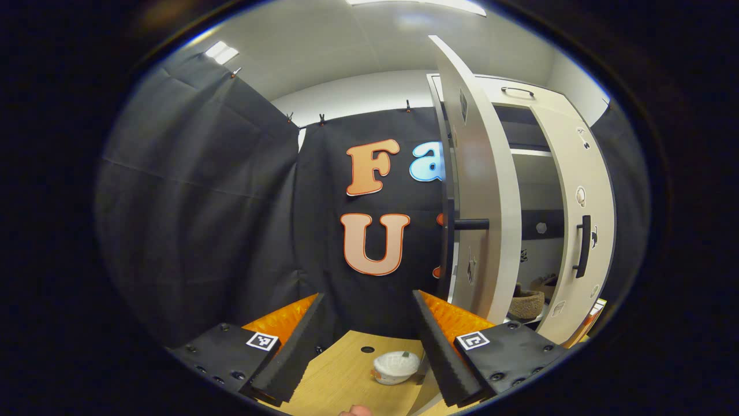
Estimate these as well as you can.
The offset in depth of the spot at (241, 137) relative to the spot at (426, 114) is -0.240 meters.
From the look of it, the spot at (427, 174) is 0.797 meters from the camera.
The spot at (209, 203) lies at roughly 0.473 meters from the camera.
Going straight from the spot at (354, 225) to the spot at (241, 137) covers 0.703 meters.
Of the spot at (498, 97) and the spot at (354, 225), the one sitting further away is the spot at (354, 225).
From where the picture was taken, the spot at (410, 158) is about 0.831 meters away.
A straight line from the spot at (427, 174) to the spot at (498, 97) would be 0.520 meters long.
